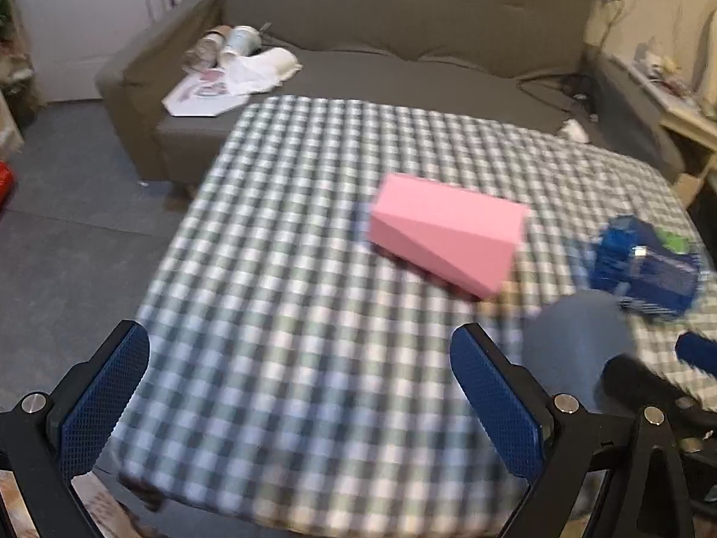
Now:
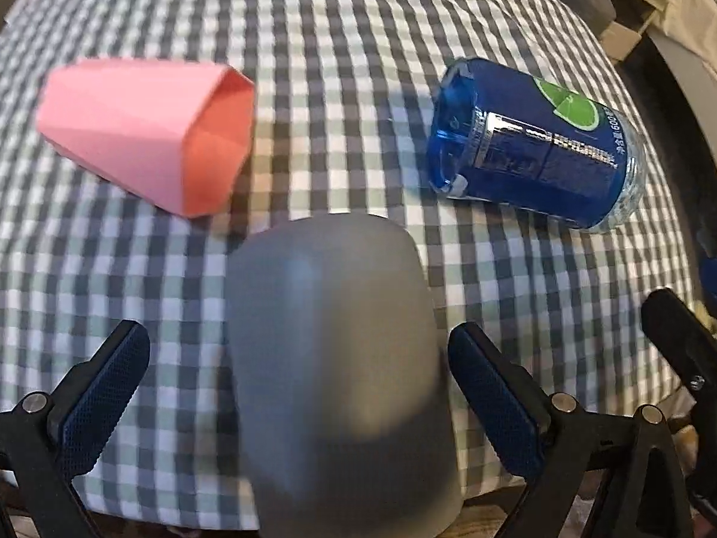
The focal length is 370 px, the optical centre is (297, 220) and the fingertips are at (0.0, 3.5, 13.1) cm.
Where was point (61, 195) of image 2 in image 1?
[360, 271]
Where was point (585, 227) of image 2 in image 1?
[676, 318]
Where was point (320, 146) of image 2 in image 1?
[538, 268]
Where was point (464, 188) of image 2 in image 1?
[626, 291]
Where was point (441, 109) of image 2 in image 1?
[603, 249]
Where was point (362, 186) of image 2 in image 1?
[564, 294]
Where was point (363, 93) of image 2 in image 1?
[554, 237]
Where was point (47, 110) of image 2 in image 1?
[390, 204]
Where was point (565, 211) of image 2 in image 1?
[670, 304]
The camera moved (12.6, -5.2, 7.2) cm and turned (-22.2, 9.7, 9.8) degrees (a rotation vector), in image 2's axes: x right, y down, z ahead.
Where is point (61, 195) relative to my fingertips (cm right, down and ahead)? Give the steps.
In image 1: (360, 271)
Lens distortion: too large to triangulate
Depth ~ 17.2 cm
Right of the camera ~ -12.9 cm
Down from the camera ~ -1.4 cm
From the fingertips = (right, down, depth) - fingertips = (-12.9, -1.4, 17.2) - (0.0, 3.5, 13.1) = (-12.9, -4.9, 4.1) cm
Would closing now pinch that exact spot? no
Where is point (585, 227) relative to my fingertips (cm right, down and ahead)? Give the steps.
In image 1: (676, 318)
Lens distortion: too large to triangulate
Depth ~ 14.6 cm
Right of the camera ~ 14.6 cm
Down from the camera ~ 0.3 cm
From the fingertips = (right, down, depth) - fingertips = (14.6, 0.3, 14.6) - (0.0, 3.5, 13.1) = (14.6, -3.2, 1.5) cm
Would closing now pinch that exact spot? no
